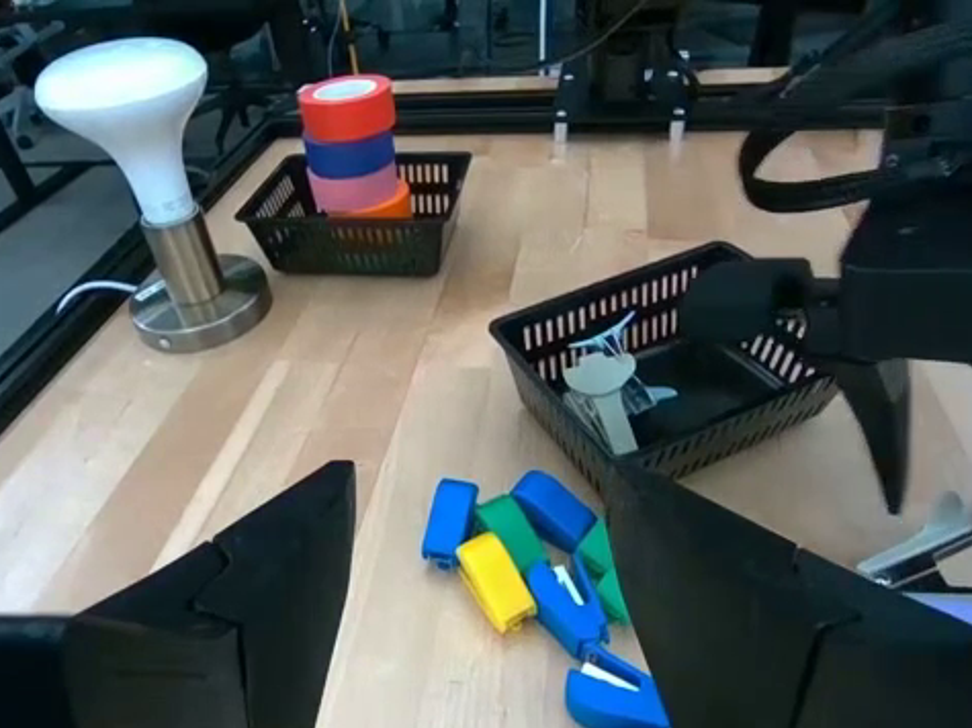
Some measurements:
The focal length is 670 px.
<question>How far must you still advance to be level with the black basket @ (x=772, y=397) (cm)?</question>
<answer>For the fingertips to be even with the black basket @ (x=772, y=397), the arm must advance 18.3 centimetres.</answer>
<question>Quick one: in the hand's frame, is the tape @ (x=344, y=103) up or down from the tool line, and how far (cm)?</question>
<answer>For the arm to point straight at the tape @ (x=344, y=103), its up/down shift in the end effector's frame is 7.6 centimetres up.</answer>
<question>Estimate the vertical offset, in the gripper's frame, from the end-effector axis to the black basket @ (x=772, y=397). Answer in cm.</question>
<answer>The up/down offset of the black basket @ (x=772, y=397) from the tool axis, in the gripper frame, is 5.6 centimetres down.</answer>
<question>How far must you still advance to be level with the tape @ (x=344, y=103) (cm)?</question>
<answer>For the fingertips to be even with the tape @ (x=344, y=103), the arm must advance 36.5 centimetres.</answer>
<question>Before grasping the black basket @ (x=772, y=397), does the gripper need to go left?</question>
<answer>no</answer>
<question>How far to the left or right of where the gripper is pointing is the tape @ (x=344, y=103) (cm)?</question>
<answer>The horizontal offset in the image from the tool tip to the tape @ (x=344, y=103) is 5.8 centimetres to the left.</answer>
